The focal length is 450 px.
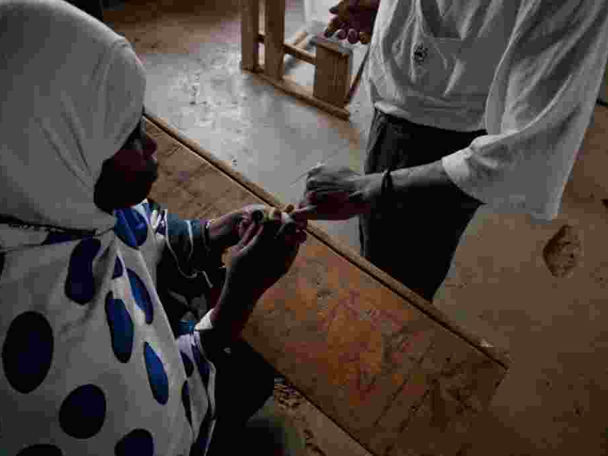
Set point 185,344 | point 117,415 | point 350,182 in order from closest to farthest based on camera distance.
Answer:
1. point 117,415
2. point 185,344
3. point 350,182

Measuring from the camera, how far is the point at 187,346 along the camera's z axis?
1.13 meters

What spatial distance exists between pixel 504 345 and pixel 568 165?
148cm

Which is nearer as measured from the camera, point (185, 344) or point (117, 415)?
point (117, 415)

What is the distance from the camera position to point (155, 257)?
1.27 metres

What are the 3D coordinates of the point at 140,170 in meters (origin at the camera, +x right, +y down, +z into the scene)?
(-0.33, -0.12, 0.93)

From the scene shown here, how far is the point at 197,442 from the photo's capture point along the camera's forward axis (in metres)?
1.12

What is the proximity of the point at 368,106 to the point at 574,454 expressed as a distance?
262 centimetres

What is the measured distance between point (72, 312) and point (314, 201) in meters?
0.74

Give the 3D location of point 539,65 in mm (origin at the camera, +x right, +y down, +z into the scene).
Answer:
(501, -346, 949)

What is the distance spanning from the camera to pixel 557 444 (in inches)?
77.2

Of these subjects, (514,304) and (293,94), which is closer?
(514,304)

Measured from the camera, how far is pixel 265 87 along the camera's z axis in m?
3.67

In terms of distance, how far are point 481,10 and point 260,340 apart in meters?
1.01

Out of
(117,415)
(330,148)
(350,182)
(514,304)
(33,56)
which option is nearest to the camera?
(33,56)

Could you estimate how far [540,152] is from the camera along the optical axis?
1.01 m

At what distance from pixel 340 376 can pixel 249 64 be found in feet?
10.3

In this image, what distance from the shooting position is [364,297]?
4.34 ft

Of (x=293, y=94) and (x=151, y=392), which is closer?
(x=151, y=392)

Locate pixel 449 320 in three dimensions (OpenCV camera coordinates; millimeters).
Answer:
(417, 264, 1284)

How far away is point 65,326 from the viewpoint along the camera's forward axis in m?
0.82

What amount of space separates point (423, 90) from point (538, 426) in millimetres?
1630

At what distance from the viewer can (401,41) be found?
1.32m
